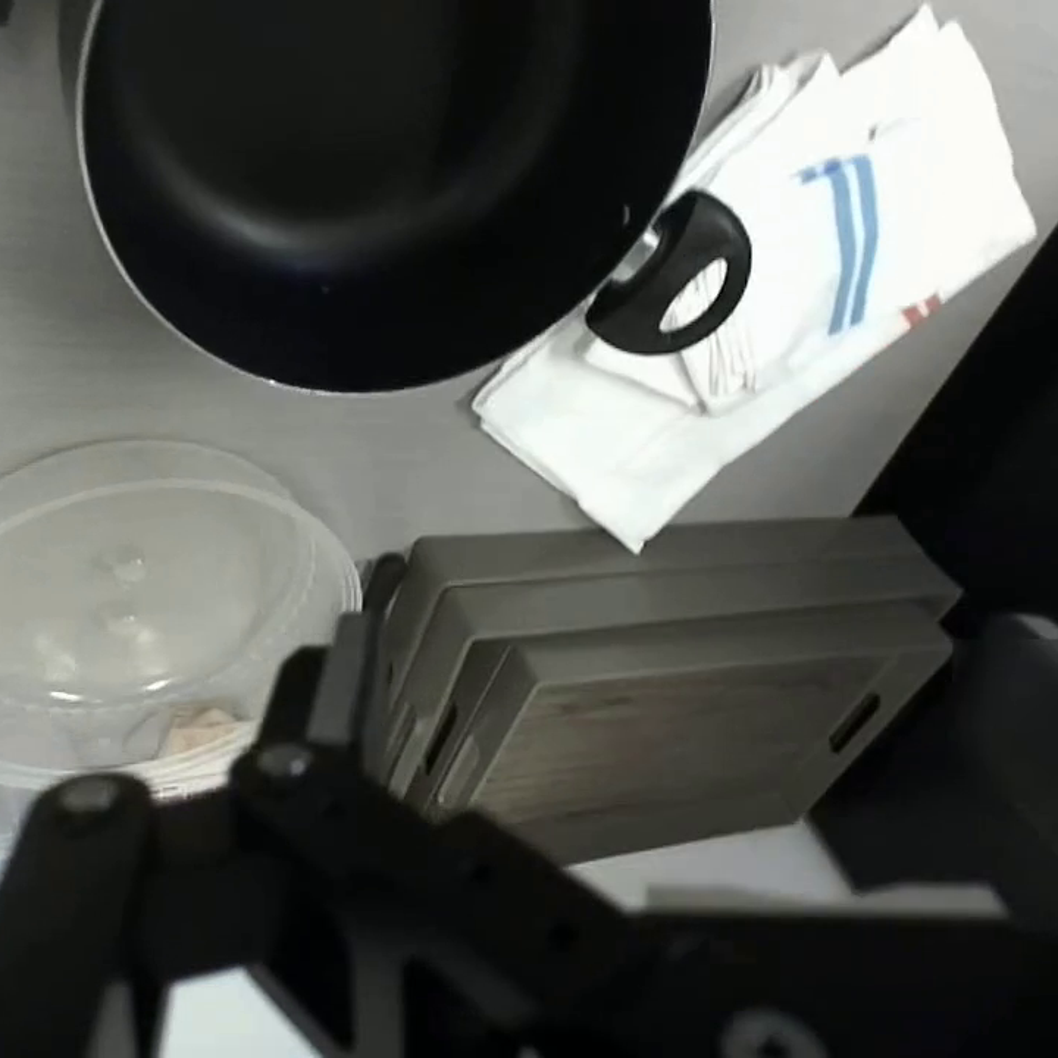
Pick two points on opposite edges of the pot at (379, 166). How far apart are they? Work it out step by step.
Physical size ≈ 28.2 cm
Edges: (90, 196), (709, 196)
Size in pixels = 709 − 90 = 619 px
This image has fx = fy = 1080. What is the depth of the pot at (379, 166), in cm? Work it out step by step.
Distance from the camera = focal length × physical size ÷ size in pixels = 1080 × 28.2 ÷ 619 = 49.2 cm
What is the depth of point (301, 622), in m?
0.73
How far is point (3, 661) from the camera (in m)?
0.66
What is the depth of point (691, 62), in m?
0.42
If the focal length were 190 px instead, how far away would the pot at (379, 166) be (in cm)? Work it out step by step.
Distance from the camera = focal length × physical size ÷ size in pixels = 190 × 28.2 ÷ 619 = 8.7 cm
